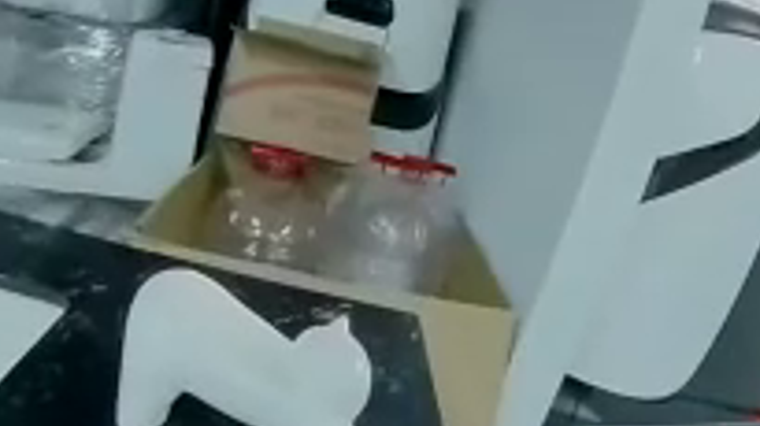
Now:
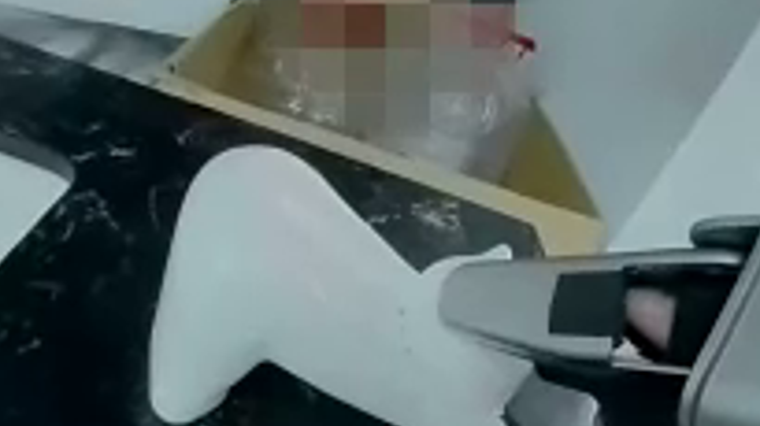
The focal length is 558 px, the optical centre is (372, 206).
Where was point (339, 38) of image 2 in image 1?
[286, 189]
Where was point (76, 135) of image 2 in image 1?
[68, 278]
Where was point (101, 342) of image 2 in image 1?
[87, 395]
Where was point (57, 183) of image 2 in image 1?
[55, 311]
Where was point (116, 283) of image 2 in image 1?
[96, 363]
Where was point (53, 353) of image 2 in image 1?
[58, 401]
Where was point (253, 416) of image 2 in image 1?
out of view
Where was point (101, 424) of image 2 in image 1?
out of view
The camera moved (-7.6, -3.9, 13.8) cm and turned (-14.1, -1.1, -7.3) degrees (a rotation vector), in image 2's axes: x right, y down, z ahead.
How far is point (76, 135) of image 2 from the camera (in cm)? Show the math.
In image 1: (68, 278)
Lens distortion: too large to triangulate
Estimated depth ≈ 29.7 cm
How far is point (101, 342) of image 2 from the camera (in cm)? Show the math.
In image 1: (87, 395)
Lens distortion: too large to triangulate
Estimated depth ≈ 20.0 cm
